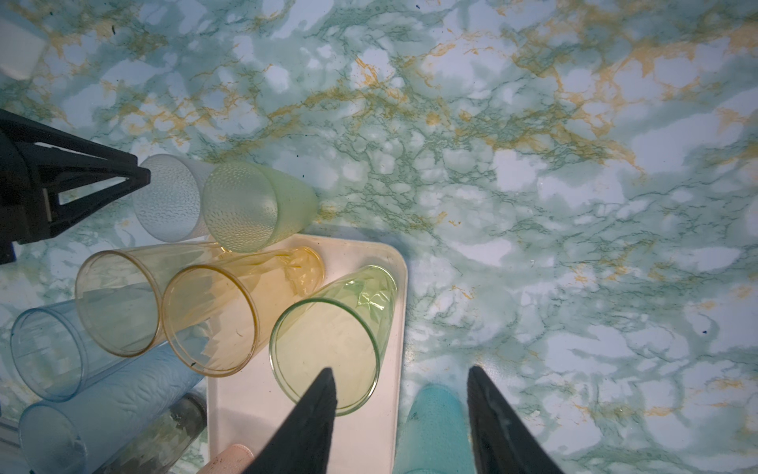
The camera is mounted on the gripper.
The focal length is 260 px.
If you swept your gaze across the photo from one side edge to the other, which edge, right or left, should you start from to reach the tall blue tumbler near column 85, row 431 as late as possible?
right
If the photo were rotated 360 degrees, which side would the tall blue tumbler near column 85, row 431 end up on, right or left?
left
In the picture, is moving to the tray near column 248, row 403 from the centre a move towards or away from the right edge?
away from
